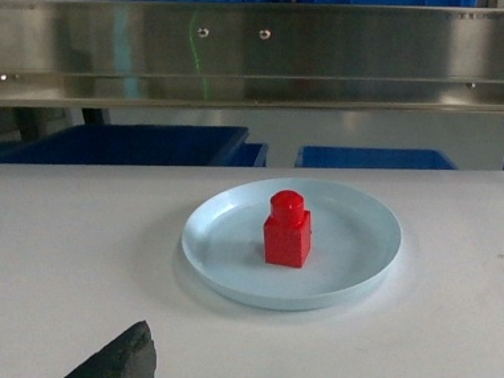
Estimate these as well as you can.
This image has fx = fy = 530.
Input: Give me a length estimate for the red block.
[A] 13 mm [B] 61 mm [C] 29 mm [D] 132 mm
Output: [B] 61 mm
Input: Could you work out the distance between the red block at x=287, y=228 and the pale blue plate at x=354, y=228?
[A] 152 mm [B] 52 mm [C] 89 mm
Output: [C] 89 mm
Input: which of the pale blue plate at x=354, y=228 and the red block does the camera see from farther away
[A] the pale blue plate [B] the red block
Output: [A] the pale blue plate
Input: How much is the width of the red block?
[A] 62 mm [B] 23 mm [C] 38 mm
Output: [C] 38 mm
